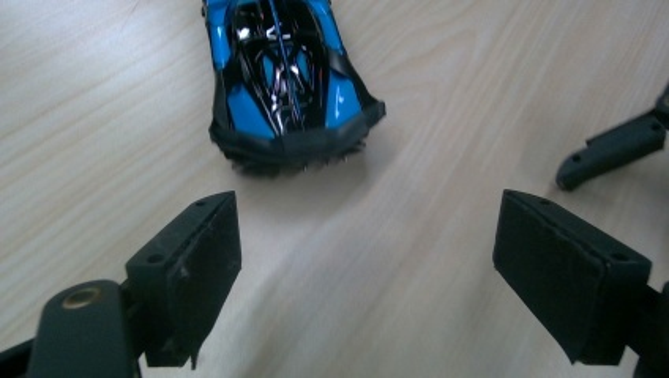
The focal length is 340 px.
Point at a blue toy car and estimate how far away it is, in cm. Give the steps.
Pixel: (298, 112)
Edge pixels: (216, 85), (358, 76)
Apparent size = √((358 - 216)² + (85 - 76)²) = 142 px
Actual size ≈ 6.0 cm
Distance = focal length · actual size / apparent size = 340 · 6.0 / 142 = 14.4 cm
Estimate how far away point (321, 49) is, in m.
0.152
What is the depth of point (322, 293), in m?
0.133
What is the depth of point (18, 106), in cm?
16.3
